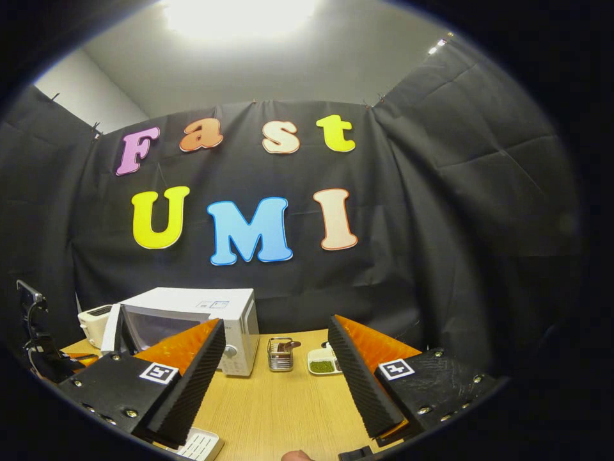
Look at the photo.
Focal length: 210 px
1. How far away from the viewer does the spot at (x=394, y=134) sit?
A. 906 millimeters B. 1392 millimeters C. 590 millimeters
A. 906 millimeters
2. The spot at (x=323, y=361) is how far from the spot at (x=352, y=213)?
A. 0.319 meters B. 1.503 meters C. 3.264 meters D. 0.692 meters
D. 0.692 meters
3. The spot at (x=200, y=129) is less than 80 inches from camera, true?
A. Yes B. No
A. Yes
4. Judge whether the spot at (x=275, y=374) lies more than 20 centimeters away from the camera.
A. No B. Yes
B. Yes
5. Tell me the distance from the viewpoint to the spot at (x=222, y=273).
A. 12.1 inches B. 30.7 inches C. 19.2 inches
B. 30.7 inches
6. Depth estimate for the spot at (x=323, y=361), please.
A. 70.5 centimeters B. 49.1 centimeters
B. 49.1 centimeters
